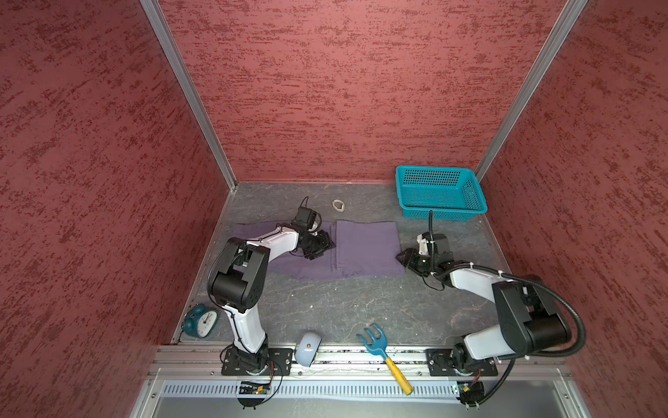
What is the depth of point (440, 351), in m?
0.767
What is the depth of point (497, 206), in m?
1.100
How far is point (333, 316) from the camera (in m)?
0.845
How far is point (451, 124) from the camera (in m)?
1.022
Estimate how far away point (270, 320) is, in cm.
83.5
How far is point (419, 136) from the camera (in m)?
1.064
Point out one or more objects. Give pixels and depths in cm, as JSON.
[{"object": "teal plastic basket", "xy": [455, 194], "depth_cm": 122.9}, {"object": "blue toy rake yellow handle", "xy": [379, 346], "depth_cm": 76.7}, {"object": "beige rubber band", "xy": [342, 209], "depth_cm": 111.4}, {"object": "grey computer mouse", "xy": [308, 346], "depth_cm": 69.6}]
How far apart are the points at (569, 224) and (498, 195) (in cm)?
35.8
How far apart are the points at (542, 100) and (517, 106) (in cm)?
8.8
